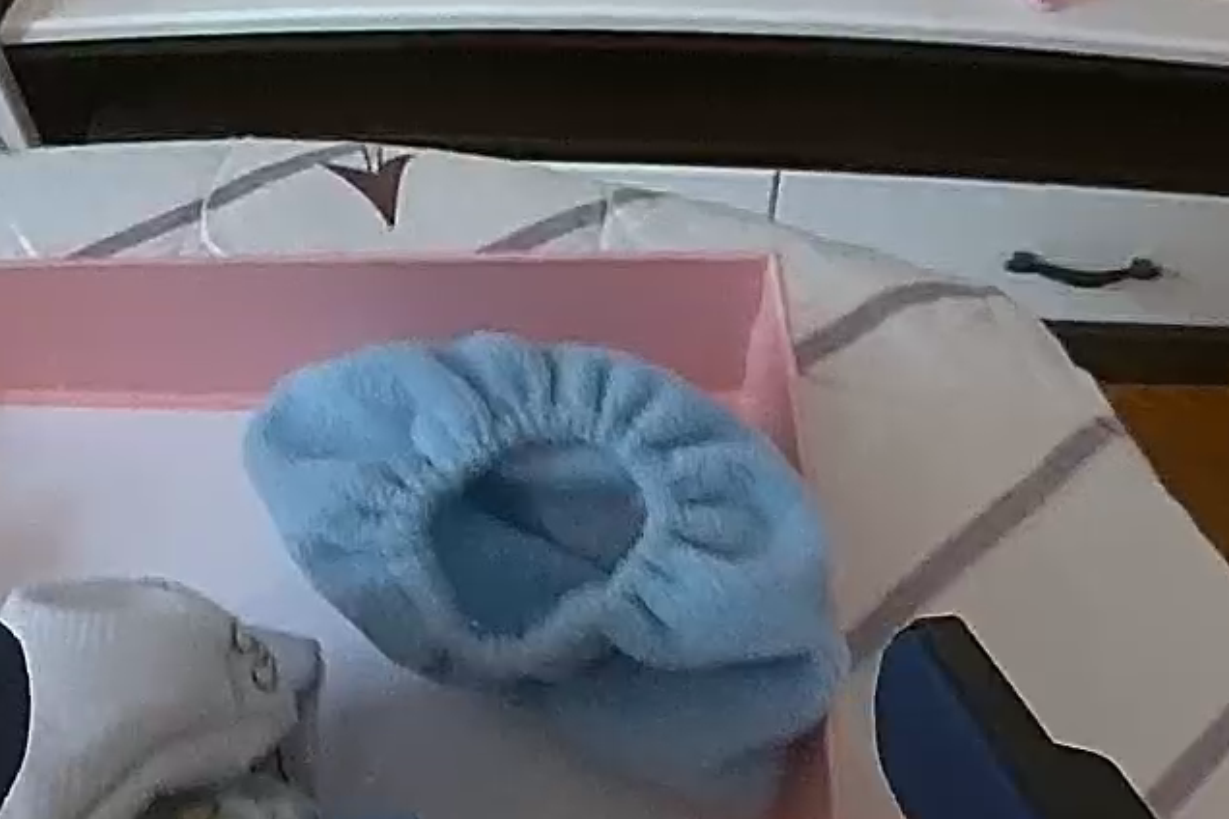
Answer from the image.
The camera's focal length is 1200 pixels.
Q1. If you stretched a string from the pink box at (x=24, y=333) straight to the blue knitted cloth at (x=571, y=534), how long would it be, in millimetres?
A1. 141

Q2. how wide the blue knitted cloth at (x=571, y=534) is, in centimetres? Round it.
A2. 6

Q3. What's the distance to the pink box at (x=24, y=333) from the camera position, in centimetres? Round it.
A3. 26

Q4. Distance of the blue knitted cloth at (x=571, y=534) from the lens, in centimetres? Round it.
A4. 19

